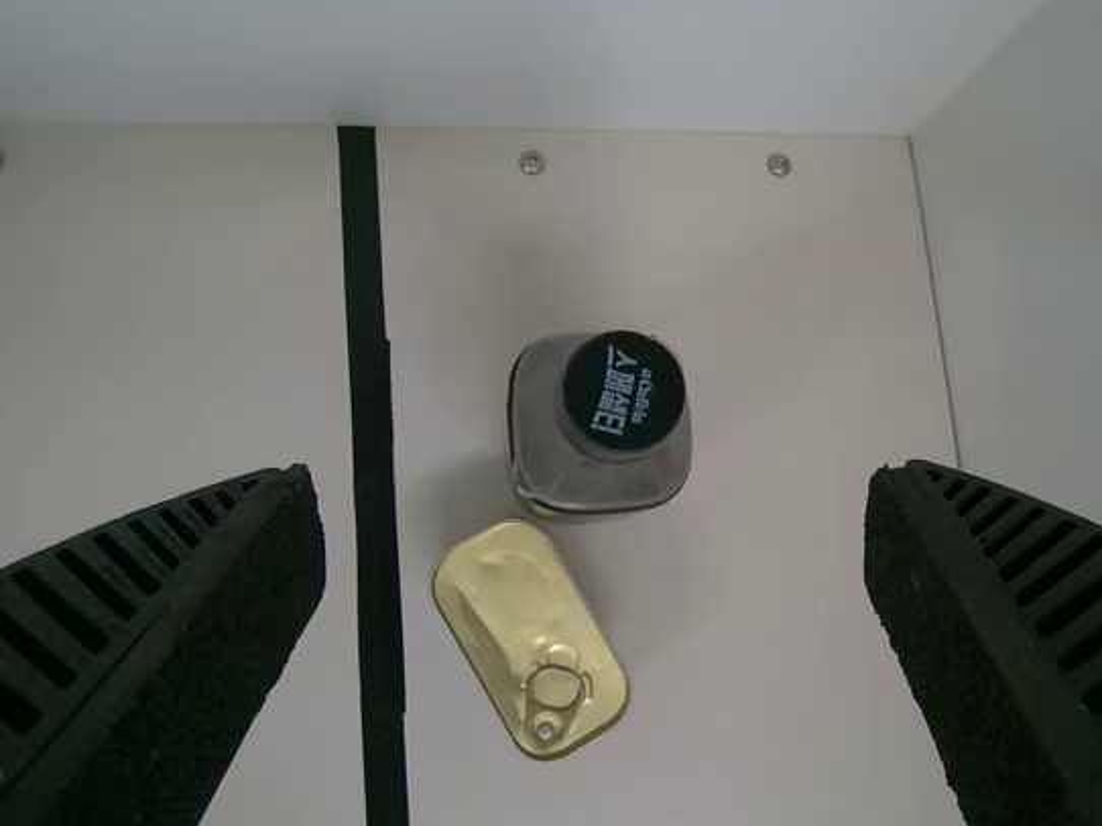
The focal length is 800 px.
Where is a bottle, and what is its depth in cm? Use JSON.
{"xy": [598, 420], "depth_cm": 24.1}
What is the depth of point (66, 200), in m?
0.376
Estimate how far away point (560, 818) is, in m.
0.373
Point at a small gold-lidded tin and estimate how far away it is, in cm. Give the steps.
Pixel: (509, 599)
Edges: (474, 538), (586, 741)
Size in pixels = √((586 - 474)² + (741 - 538)²) = 232 px
Actual size ≈ 9.8 cm
Depth = focal length × actual size / size in pixels = 800 × 9.8 / 232 = 33.8 cm
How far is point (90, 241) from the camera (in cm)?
37.5
